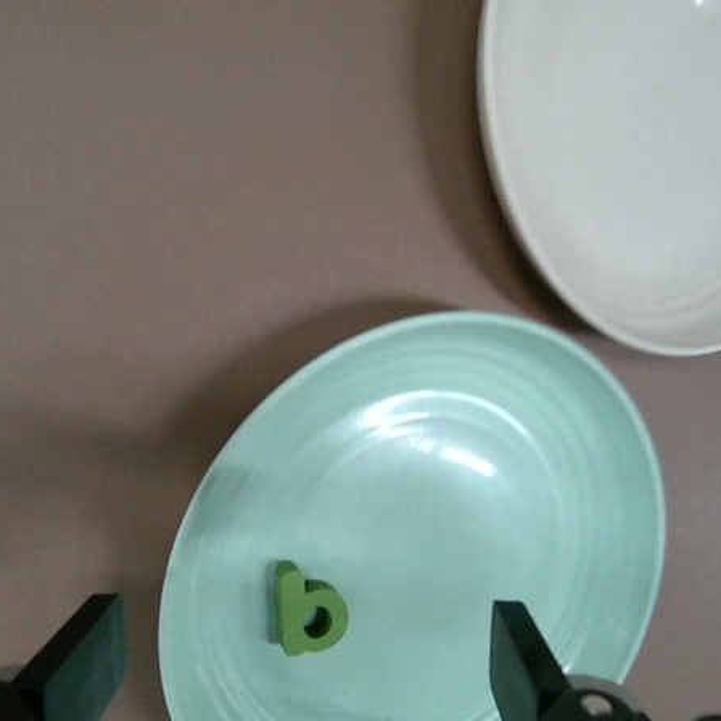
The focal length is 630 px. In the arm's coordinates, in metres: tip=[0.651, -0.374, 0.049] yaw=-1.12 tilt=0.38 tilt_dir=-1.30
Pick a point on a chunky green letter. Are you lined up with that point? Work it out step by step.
Chunky green letter: at (308, 610)
Spot straight below the gripper: (261, 556)
Gap right in the picture ≈ 0.013 m
Gap up in the picture ≈ -0.019 m
Picture right, in the arm's axes = (cos(yaw), sin(yaw)) = (cos(-1.12), sin(-1.12)) = (0.436, -0.900)
Picture up, in the arm's axes = (-sin(yaw), cos(yaw)) = (0.900, 0.436)
Move = gap right × picture right + gap up × picture up = 0.013 × (0.436, -0.900) + (-0.019) × (0.900, 0.436) = (-0.011, -0.020) m
New position = tip + move = (0.651, -0.374) + (-0.011, -0.020) = (0.640, -0.394) m
Distance to move = √((-0.011)² + (-0.020)²) = 0.023 m
Lined up (within 0.02 m)? 0.023 ≥ 0.02, so no
